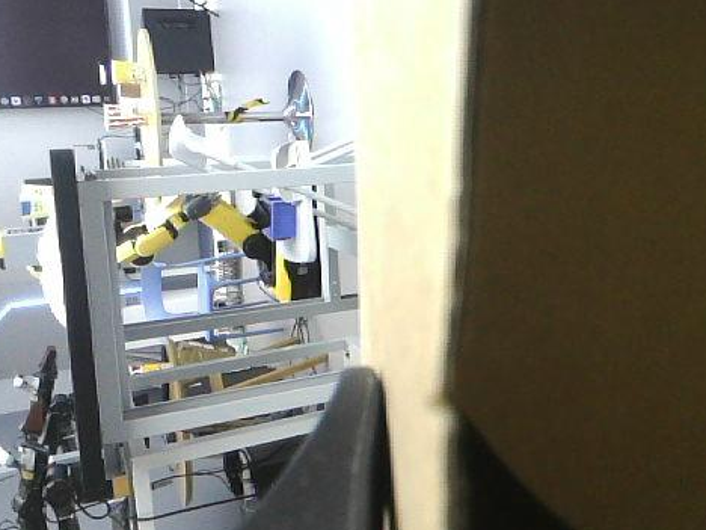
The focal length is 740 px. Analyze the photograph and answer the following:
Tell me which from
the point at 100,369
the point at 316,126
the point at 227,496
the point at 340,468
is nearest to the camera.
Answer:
the point at 340,468

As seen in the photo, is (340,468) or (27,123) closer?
(340,468)

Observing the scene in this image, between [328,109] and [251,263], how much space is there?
1163 millimetres

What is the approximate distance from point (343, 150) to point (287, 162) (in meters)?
0.20

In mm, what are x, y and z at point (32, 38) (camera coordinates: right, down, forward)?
(-2143, -1523, 5064)

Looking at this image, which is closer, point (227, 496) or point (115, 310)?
point (115, 310)

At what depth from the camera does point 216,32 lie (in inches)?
209.26

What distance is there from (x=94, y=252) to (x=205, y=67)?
3922 mm

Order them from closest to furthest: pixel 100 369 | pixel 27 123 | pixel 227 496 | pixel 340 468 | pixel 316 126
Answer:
pixel 340 468 → pixel 100 369 → pixel 227 496 → pixel 316 126 → pixel 27 123

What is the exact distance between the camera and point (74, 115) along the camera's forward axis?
17.157 ft

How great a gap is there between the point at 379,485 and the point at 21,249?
118.64 inches

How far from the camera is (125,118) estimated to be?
358.2cm

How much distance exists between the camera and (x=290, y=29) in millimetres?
3946

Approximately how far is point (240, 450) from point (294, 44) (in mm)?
2368

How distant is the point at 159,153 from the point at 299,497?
11.270 feet

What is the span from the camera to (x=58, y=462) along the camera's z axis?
2.06 metres

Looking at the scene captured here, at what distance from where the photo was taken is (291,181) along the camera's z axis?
1.93 metres

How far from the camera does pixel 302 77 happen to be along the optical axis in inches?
150.45

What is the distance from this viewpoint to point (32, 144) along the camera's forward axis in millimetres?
5154

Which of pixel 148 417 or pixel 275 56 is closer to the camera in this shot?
pixel 148 417

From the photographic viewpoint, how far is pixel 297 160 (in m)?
2.57

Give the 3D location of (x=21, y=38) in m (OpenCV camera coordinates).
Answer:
(-2.202, -1.516, 5.042)

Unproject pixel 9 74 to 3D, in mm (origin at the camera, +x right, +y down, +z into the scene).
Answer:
(-2277, -1271, 5046)
